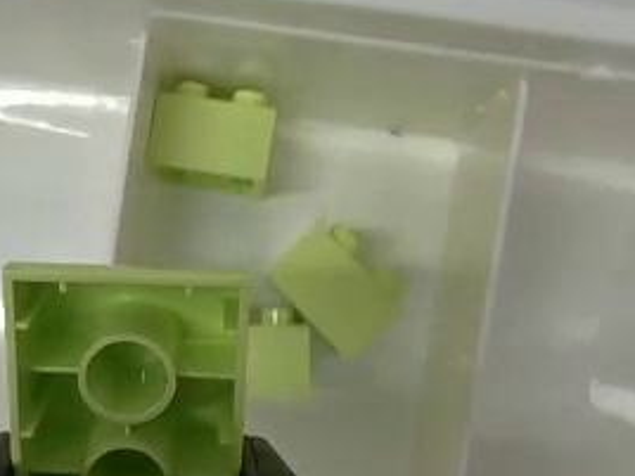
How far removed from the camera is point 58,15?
222 mm

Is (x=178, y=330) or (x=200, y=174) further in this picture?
(x=200, y=174)

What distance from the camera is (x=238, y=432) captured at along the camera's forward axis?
125 mm

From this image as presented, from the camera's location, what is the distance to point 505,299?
0.280 meters

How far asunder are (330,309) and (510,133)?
2.39 inches

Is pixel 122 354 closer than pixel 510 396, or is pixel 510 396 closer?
pixel 122 354

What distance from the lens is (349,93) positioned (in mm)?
251

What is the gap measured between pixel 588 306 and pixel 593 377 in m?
0.021

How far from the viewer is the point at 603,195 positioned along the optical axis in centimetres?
28.5

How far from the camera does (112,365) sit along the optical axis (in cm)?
12.5

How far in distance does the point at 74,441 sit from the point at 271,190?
0.523ft

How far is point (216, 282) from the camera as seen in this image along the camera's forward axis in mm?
125

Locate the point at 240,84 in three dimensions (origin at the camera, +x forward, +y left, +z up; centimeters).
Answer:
(25.5, 2.1, 4.1)

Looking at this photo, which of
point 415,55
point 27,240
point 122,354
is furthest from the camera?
point 27,240

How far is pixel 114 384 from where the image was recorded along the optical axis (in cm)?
12.4

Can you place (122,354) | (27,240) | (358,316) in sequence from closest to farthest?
(122,354) → (358,316) → (27,240)

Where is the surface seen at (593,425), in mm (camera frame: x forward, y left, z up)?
(280, -79, -55)

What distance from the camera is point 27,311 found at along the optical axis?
0.123 m

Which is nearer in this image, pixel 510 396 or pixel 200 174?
pixel 200 174

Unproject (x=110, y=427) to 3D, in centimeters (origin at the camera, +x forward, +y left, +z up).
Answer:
(12.5, 2.9, -2.6)

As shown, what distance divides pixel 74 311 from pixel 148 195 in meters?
0.139

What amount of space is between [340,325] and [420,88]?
0.204ft
